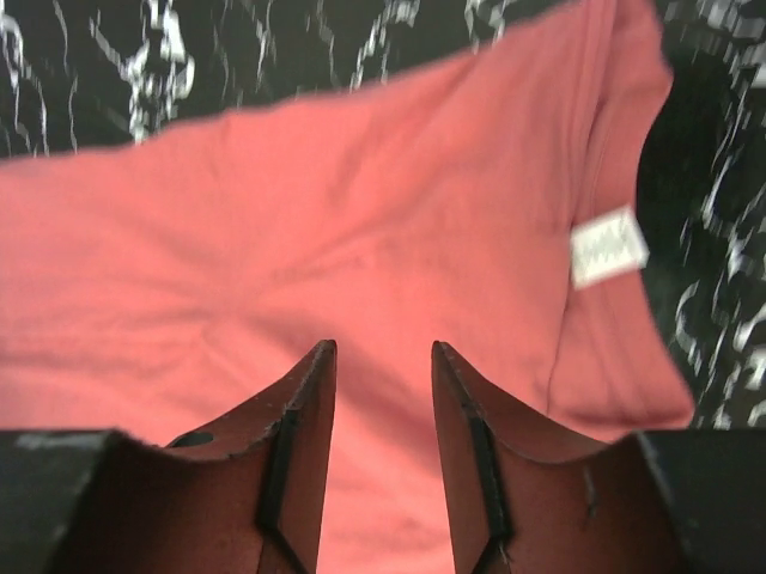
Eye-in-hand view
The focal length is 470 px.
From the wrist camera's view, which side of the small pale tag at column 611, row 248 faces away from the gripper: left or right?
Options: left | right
right
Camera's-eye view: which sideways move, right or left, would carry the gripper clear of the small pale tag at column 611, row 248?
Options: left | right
left
